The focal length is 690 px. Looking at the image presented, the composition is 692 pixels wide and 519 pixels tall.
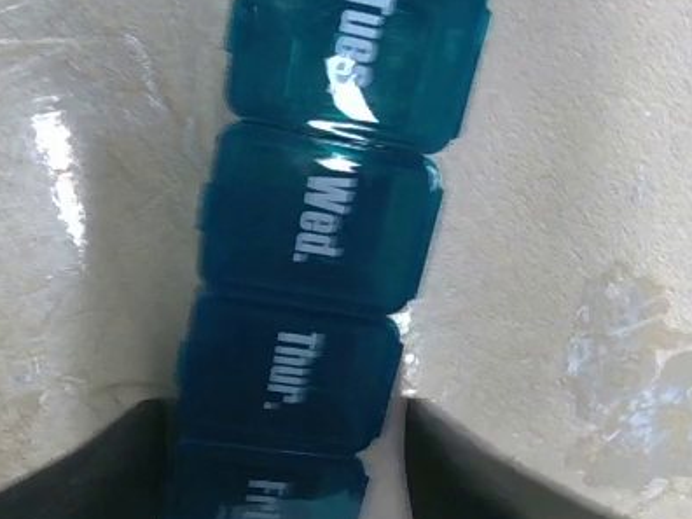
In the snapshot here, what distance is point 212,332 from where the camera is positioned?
0.118 metres

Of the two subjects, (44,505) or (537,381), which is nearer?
(44,505)

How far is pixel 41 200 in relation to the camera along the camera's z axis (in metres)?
0.131

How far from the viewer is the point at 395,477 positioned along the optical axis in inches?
6.31

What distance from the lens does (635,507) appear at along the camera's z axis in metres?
0.174

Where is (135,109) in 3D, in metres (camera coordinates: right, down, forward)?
(-0.040, -0.028, 0.130)

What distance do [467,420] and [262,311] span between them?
65mm

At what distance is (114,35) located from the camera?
12.6cm

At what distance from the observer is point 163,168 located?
133 mm

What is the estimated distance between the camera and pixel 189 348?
0.119 meters

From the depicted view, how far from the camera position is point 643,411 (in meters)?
0.166

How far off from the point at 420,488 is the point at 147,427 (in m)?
0.052

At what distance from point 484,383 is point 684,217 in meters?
0.055

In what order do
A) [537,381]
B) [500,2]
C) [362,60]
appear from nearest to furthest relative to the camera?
1. [362,60]
2. [500,2]
3. [537,381]

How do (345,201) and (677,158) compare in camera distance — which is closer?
(345,201)

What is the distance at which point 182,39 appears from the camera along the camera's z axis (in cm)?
12.8

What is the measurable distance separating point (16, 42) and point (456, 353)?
0.354 feet

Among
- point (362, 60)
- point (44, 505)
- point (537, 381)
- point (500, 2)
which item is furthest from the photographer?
point (537, 381)

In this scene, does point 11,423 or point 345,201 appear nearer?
point 345,201

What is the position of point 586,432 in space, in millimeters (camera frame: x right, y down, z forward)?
(57, 41, 165)

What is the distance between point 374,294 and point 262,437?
0.110 feet

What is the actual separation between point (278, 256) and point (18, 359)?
6.5cm

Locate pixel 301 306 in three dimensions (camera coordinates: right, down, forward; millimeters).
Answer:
(-8, 8, 119)
